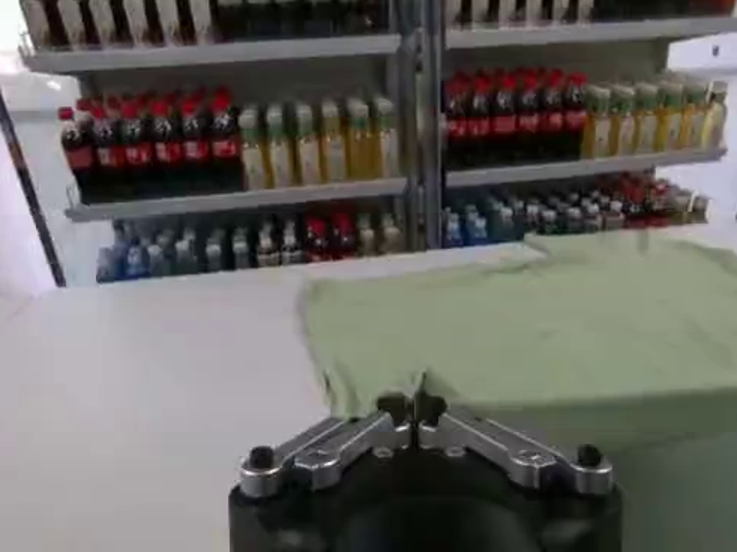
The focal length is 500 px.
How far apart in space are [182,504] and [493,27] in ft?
4.354

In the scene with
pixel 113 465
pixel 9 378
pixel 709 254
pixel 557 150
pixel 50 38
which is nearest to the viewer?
pixel 113 465

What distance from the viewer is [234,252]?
138.2cm

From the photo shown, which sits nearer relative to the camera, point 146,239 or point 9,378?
point 9,378

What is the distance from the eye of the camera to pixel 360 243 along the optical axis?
1.420 m

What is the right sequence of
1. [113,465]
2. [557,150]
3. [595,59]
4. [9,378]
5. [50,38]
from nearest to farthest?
[113,465], [9,378], [50,38], [557,150], [595,59]

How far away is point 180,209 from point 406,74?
0.673 metres

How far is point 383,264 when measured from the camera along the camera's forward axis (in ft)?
2.185

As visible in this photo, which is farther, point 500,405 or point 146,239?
point 146,239

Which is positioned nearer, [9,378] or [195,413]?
[195,413]

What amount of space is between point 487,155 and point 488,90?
172mm

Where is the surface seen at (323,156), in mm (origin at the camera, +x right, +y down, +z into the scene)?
(-120, -317, 1328)

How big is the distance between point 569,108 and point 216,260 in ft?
3.505

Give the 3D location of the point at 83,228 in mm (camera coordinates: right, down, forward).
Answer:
(-945, -156, 1657)

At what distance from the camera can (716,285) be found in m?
0.541

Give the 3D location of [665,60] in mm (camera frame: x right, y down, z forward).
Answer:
(1022, -740, 1676)

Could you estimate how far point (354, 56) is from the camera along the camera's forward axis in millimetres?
1513

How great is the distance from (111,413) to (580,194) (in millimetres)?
1561

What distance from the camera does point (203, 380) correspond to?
45.1cm

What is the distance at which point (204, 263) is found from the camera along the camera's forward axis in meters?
1.389

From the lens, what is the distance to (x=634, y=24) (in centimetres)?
129.8

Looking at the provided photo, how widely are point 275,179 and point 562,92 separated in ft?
2.716

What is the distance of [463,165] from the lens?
54.45 inches
